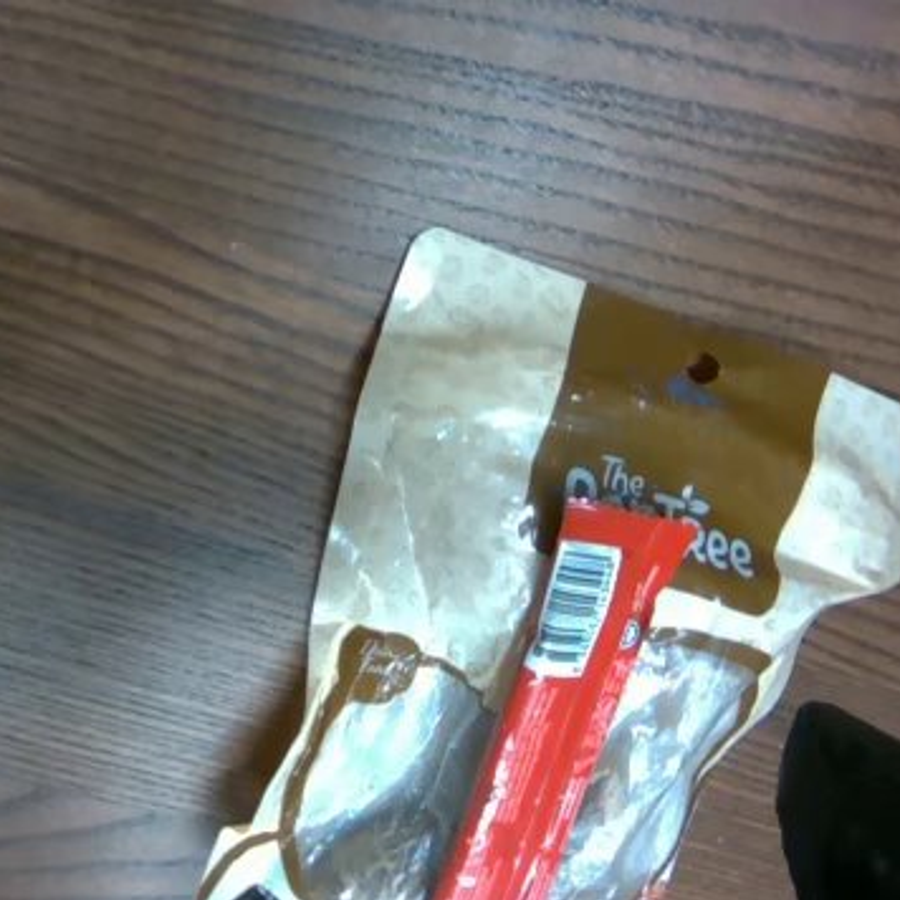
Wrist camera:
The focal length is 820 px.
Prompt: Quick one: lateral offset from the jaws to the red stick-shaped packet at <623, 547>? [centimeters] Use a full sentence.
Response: The sideways correction needed to align the end effector with the red stick-shaped packet at <623, 547> is 6.7 centimeters to the right.

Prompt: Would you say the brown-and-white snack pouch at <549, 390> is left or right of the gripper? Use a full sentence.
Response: Relative to the gripper, the brown-and-white snack pouch at <549, 390> is on the right.

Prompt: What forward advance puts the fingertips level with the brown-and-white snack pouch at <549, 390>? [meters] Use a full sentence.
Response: For the fingertips to be even with the brown-and-white snack pouch at <549, 390>, the arm must advance 0.115 meters.

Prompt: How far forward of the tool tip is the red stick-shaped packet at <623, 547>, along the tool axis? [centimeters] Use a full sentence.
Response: Looking down the gripper's axis, the fingertips are behind the red stick-shaped packet at <623, 547> by 9.1 centimeters.

